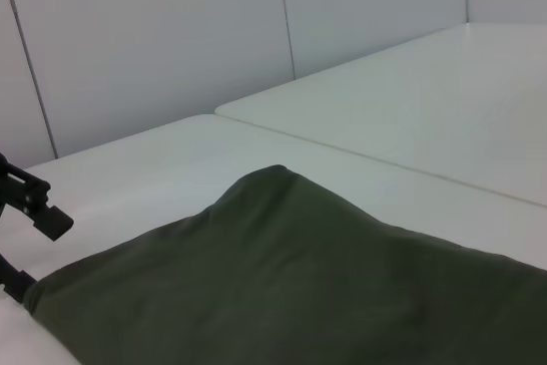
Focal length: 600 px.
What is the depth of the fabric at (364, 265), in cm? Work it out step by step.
Real span: about 31.8 cm
Opposite edges: (70, 265), (525, 265)
Span in pixels = 525 - 70 = 455 px
Distance = focal length * real span / span in pixels = 600 * 31.8 / 455 = 41.9 cm
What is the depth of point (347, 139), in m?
0.667
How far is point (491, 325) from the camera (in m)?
0.337
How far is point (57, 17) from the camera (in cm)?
78.0
